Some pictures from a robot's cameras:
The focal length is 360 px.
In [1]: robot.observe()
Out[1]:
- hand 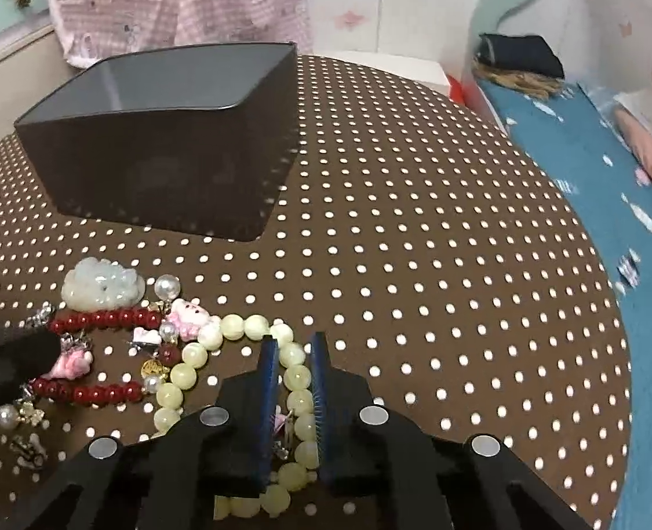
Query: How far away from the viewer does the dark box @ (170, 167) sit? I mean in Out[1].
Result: About 143 millimeters.
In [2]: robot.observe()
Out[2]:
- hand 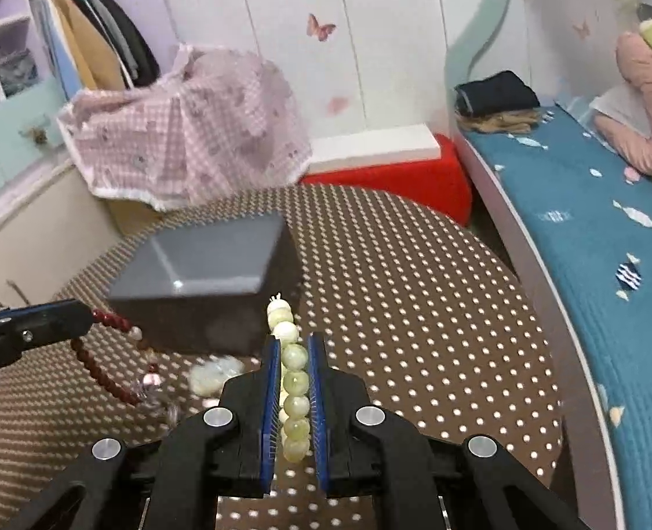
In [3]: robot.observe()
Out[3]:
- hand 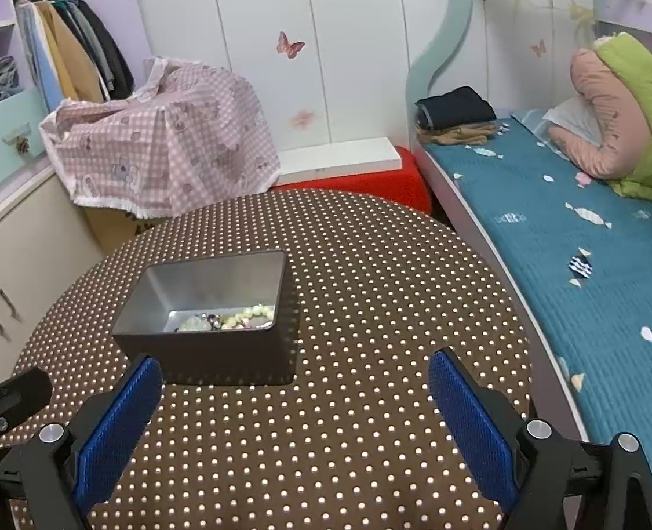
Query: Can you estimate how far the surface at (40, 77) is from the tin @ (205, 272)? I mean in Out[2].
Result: About 1283 millimeters.
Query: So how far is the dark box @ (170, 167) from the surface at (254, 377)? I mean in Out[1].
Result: About 100 millimeters.
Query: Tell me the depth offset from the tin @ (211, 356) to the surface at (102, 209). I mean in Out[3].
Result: About 755 millimeters.
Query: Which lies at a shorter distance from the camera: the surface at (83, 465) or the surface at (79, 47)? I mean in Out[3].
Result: The surface at (83, 465).
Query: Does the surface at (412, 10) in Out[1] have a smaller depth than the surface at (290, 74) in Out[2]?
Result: Yes.
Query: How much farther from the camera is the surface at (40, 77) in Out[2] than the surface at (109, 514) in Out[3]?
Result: 656 millimeters.
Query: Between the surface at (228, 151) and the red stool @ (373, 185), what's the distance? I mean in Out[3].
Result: About 592 millimeters.
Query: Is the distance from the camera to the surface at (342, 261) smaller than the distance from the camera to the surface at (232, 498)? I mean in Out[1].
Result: No.
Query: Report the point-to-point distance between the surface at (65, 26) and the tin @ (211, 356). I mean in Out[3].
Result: About 1431 millimeters.
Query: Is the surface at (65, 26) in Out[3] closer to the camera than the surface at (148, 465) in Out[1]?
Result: No.
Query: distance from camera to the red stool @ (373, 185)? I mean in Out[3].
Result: About 1417 millimeters.
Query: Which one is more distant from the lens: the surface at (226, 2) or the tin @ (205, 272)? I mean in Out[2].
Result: The surface at (226, 2).
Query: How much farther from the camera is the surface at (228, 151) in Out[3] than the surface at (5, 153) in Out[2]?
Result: 442 millimeters.
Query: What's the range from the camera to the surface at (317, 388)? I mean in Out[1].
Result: About 94 millimeters.
